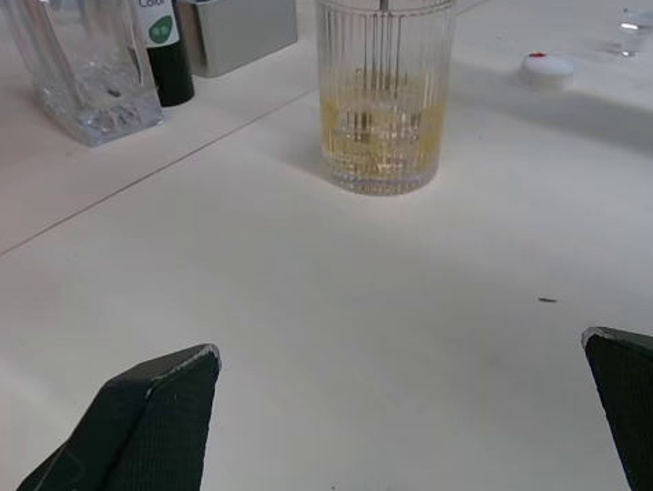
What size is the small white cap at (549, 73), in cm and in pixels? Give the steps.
True span ≈ 3.7 cm
Edges: (523, 65), (570, 80)
Span in the image = sqrt((570 - 523)^2 + (80 - 65)^2) = 49 px
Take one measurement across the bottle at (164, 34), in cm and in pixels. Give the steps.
True span ≈ 2.3 cm
Edges: (145, 41), (179, 30)
Span in the image = sqrt((179 - 145)^2 + (41 - 30)^2) = 36 px
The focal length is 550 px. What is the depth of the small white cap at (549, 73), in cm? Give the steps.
Distance = focal length * true span / span in the image = 550 * 3.7 / 49 = 41.5 cm
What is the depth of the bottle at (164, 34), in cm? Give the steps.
Distance = focal length * true span / span in the image = 550 * 2.3 / 36 = 35.1 cm
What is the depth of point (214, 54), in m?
0.41
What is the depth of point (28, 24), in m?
0.31
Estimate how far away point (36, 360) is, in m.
0.22
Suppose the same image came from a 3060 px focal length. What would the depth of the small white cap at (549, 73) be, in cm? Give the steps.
Distance = focal length * true span / span in the image = 3060 * 3.7 / 49 = 231.1 cm
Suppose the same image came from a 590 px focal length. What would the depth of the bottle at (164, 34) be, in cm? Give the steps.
Distance = focal length * true span / span in the image = 590 * 2.3 / 36 = 37.7 cm
